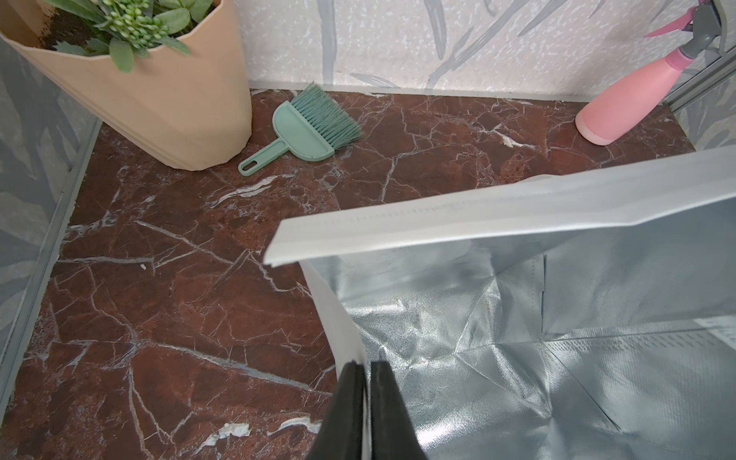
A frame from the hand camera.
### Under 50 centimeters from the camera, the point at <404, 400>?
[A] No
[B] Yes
B

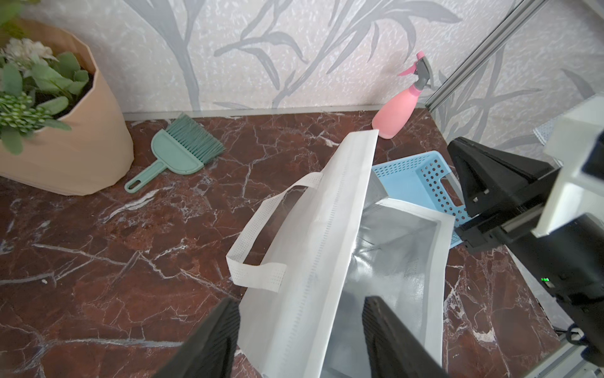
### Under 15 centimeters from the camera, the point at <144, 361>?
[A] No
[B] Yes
A

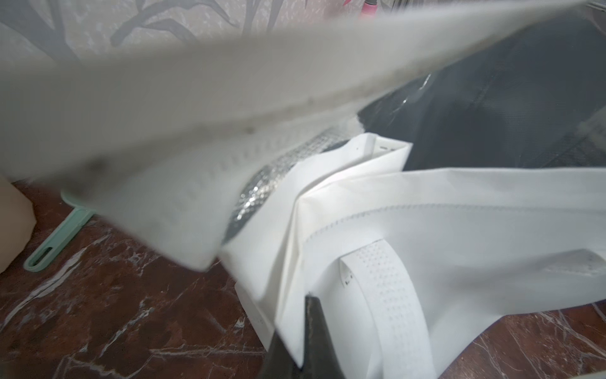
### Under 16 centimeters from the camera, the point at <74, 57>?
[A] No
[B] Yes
A

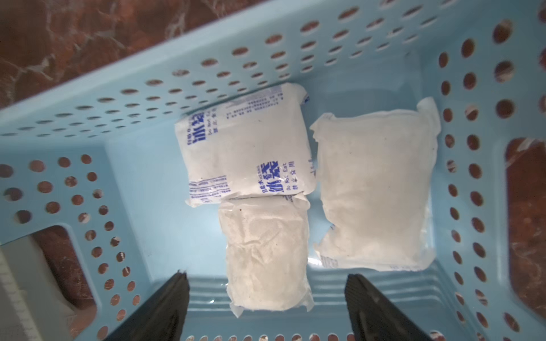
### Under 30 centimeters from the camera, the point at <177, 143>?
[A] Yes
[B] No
A

